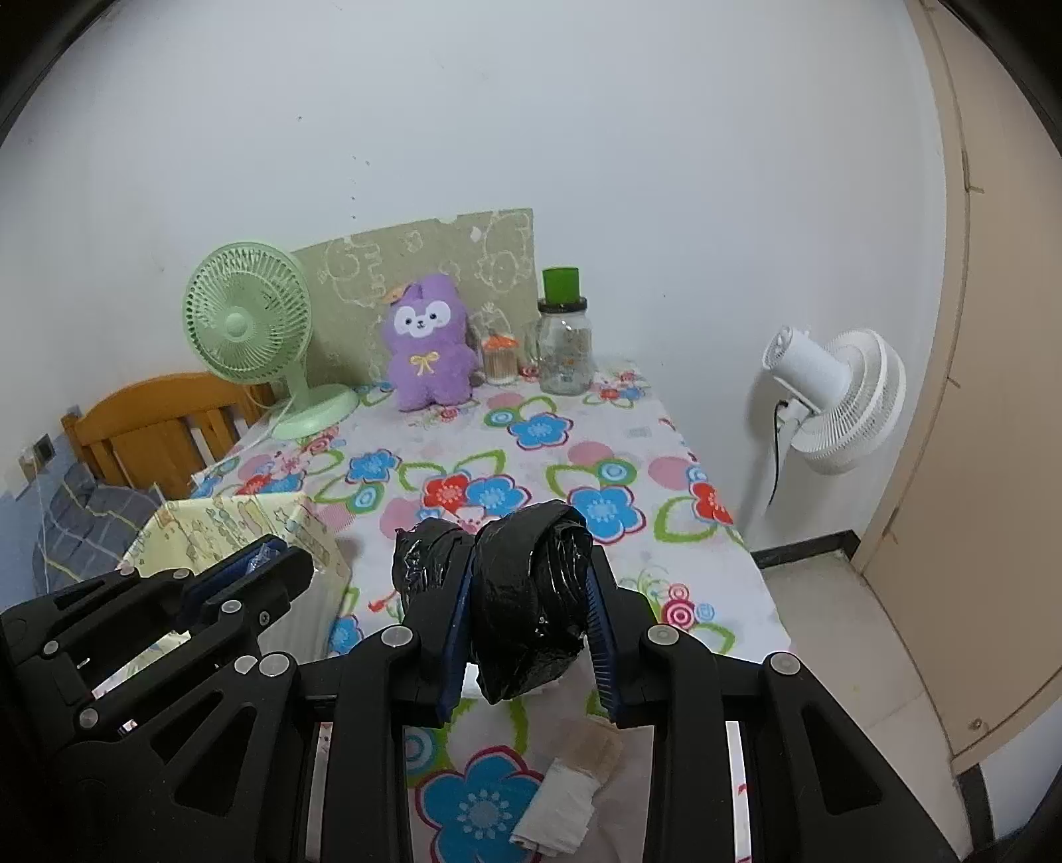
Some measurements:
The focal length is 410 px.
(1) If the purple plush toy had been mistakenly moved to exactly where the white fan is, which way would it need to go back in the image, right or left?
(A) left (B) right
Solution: A
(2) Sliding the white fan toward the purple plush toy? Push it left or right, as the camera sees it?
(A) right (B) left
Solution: B
